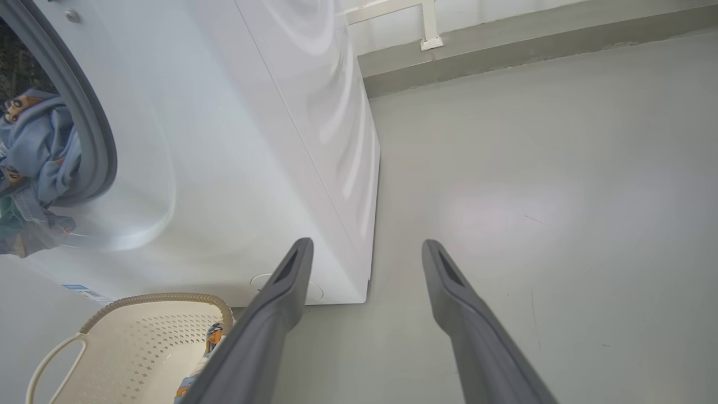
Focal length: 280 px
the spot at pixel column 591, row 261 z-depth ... 39.0 centimeters
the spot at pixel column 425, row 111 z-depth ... 80.1 centimeters
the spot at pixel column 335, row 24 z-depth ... 41.1 centimeters
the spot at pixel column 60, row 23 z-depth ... 18.1 centimeters
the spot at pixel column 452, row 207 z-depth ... 53.3 centimeters
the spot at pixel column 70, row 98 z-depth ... 22.3 centimeters
